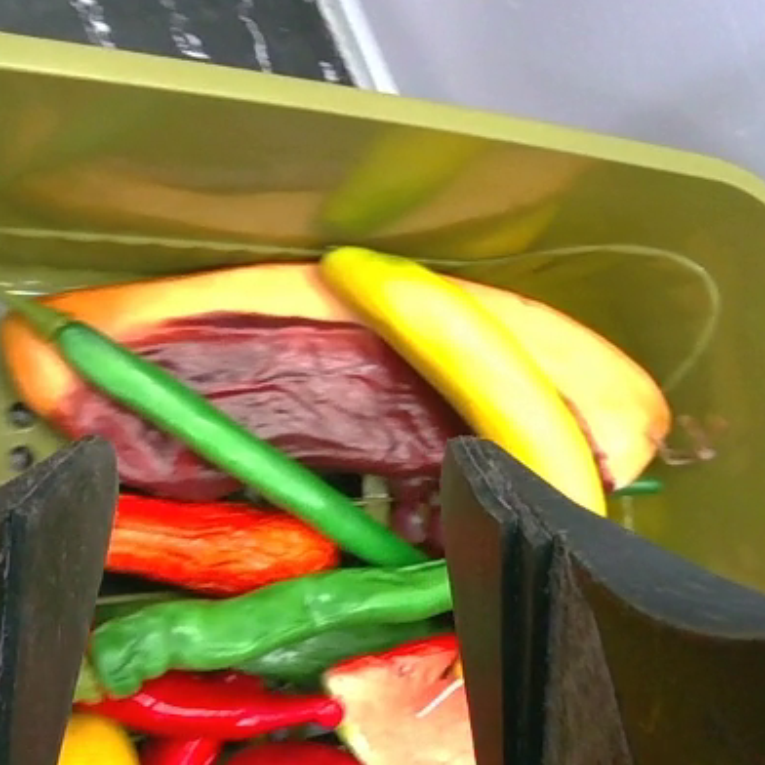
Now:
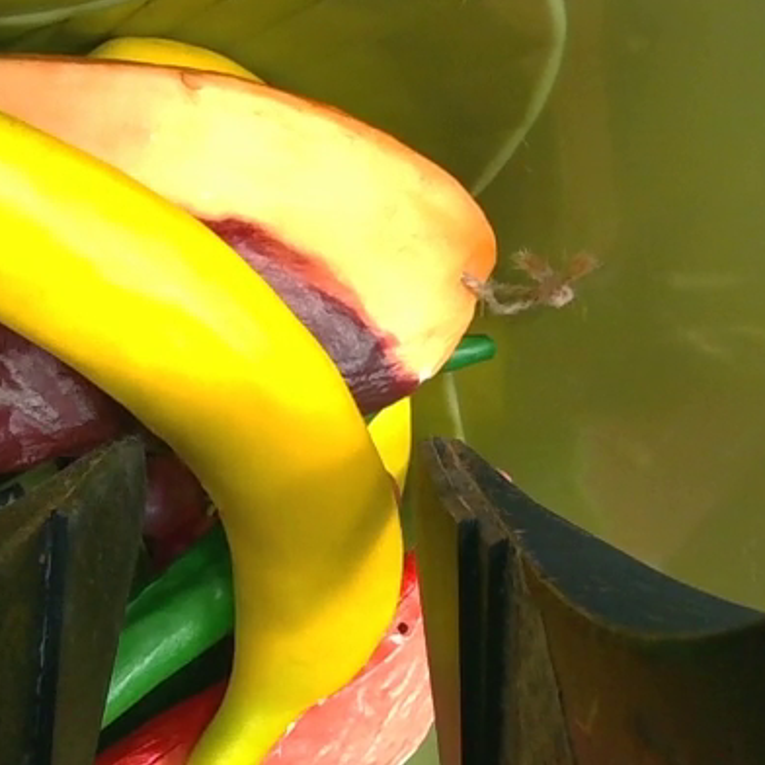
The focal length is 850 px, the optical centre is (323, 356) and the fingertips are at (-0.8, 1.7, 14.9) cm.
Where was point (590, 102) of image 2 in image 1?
[728, 349]
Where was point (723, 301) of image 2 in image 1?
out of view
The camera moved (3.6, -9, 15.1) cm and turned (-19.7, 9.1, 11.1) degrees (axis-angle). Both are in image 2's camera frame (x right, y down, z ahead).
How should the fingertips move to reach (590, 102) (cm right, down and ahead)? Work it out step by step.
Match in image 1: (728, 349)
Lens distortion: small
Without the rotation = (728, 349) rotated by (19.7, -9.1, -11.1) degrees = (559, -14)
Disparity in y = -14 − 102 = -116 px
Pixels from centre = -14 − 356 = -370 px
Depth = (focal length × move down − pixels from centre × move ahead) / disparity = (850 × (-9) − (-370) × 15.1) / (-116) = (-7650 − (-5587)) / (-116) = -2063 / (-116) = 17.8 cm
Right of the camera = (x − centre x) × depth / focal length = (590 − 323) × 17.8 / 850 = 5.6 cm
Down from the camera = (y − centre y) × depth / focal length = (102 − 356) × 17.8 / 850 = -5.3 cm
From the fingertips = (right, down, depth) − fingertips = (5.6, -5.3, 17.8) − (-0.8, 1.7, 14.9) = (6.4, -7.0, 2.9) cm
Between the fingers? no
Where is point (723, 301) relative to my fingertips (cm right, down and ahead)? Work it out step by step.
Match in image 1: out of view, so can't triangulate
Depth by eye ≈ 17.1 cm
Right of the camera = (x − centre x) × depth / focal length = (723 − 323) × 17.1 / 850 = 8.0 cm
Down from the camera = (y − centre y) × depth / focal length = (301 − 356) × 17.1 / 850 = -1.1 cm
From the fingertips = (right, down, depth) − fingertips = (8.0, -1.1, 17.1) − (-0.8, 1.7, 14.9) = (8.8, -2.8, 2.2) cm
Between the fingers? no
